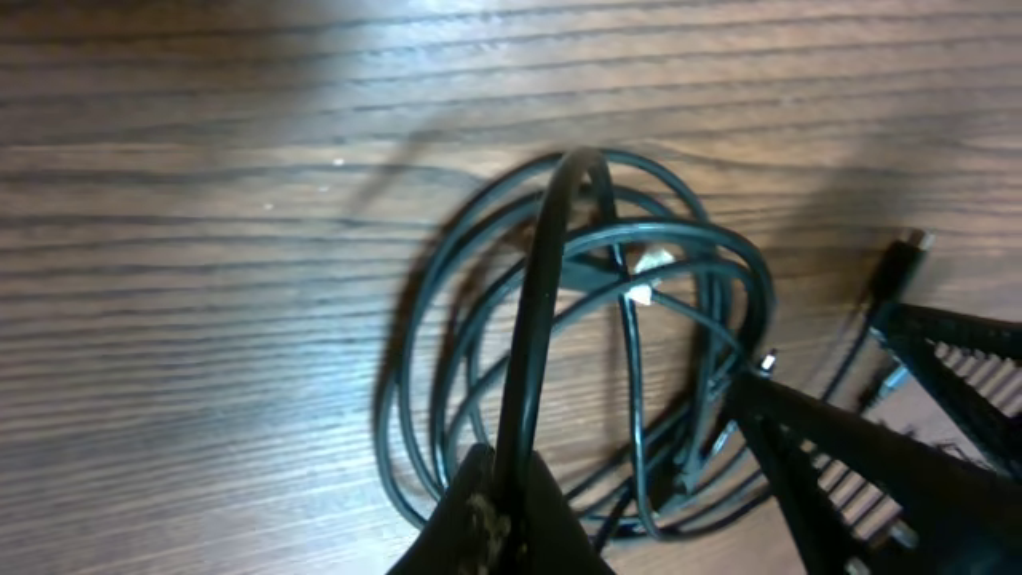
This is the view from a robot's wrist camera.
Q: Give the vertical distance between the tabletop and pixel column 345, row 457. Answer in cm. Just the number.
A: 0.0
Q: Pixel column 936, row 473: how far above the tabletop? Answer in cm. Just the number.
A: 8.3
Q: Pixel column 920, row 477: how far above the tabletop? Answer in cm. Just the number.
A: 8.2
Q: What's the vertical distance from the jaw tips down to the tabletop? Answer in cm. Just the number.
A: 6.7
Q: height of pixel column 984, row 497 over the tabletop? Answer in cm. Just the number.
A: 9.2
